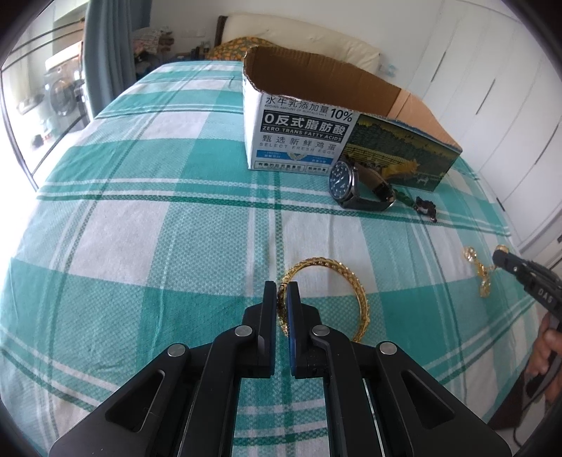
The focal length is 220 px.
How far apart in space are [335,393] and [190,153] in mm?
228

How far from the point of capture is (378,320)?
140mm

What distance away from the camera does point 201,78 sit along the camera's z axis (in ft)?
1.16

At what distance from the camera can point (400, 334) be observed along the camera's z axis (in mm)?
136

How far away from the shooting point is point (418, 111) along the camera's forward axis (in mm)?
276

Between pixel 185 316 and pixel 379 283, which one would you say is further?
pixel 379 283

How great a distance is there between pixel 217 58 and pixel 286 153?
1.90m

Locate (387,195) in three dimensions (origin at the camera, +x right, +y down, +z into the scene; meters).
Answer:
(0.115, -0.039, 0.208)

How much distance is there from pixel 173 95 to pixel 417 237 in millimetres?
414

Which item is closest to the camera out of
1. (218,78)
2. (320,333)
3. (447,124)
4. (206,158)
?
(320,333)

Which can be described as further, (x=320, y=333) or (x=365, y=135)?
(x=365, y=135)

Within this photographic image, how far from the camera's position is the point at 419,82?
5.845 ft

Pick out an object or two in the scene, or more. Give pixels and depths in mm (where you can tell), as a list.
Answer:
- gold bangle (351, 277)
- open cardboard box (299, 116): 160 mm
- dark wristwatch (354, 184): 174 mm

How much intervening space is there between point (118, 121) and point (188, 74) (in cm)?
24.9

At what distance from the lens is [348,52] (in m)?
1.59

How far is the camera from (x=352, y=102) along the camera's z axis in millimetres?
327

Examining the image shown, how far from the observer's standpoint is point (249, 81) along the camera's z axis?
15.0 cm

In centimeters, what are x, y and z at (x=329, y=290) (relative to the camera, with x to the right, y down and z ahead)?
(3.6, 4.1, 14.8)
